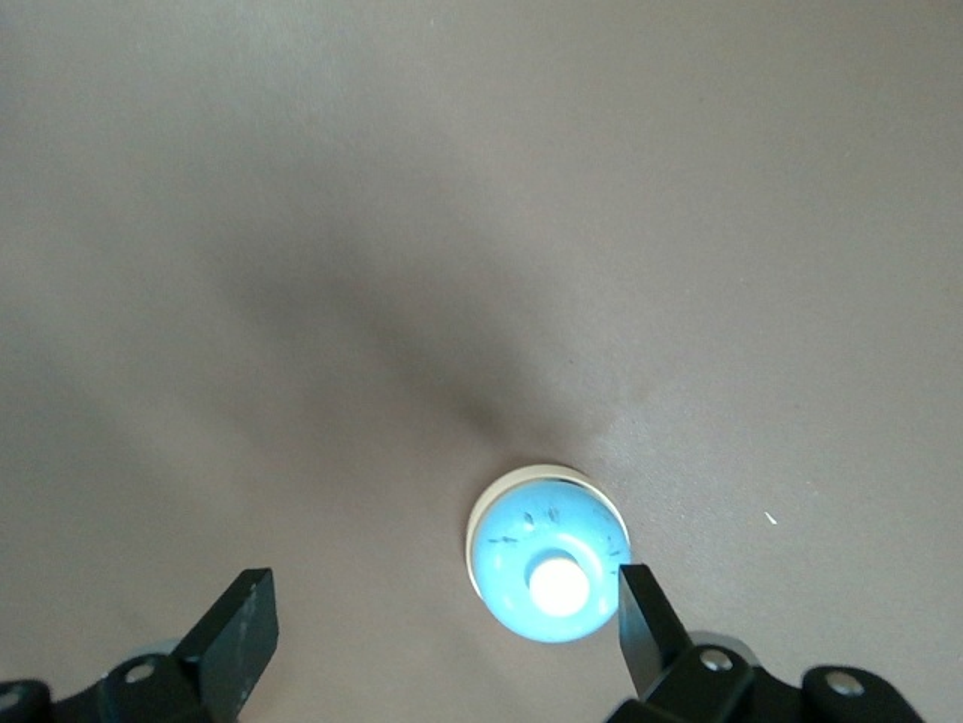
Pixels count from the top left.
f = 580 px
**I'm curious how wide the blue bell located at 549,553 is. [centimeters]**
5.9 cm

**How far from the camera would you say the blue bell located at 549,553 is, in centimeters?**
19.9 cm

